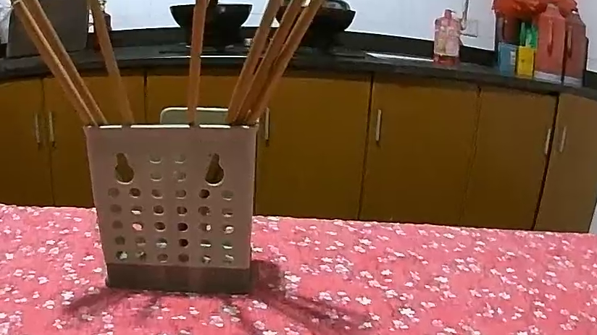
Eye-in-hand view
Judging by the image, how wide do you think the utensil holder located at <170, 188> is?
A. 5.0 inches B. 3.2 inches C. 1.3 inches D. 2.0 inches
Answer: A. 5.0 inches
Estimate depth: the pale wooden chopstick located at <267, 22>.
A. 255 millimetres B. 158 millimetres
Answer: A. 255 millimetres
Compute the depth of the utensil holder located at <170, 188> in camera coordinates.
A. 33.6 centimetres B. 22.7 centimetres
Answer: A. 33.6 centimetres
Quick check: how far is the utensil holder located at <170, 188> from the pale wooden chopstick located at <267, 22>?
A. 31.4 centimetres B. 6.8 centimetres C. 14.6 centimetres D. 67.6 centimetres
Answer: C. 14.6 centimetres
